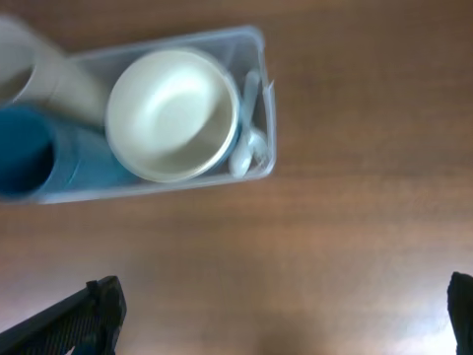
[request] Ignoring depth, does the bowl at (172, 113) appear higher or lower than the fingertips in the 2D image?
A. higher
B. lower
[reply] A. higher
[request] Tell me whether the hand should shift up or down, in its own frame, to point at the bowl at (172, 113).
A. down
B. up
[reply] A. down
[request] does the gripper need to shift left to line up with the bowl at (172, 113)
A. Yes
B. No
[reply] A. Yes
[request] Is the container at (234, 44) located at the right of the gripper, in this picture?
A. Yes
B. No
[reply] B. No
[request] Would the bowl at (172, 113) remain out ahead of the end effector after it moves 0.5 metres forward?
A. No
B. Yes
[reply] A. No
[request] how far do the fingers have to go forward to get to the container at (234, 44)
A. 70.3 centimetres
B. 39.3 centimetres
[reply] B. 39.3 centimetres
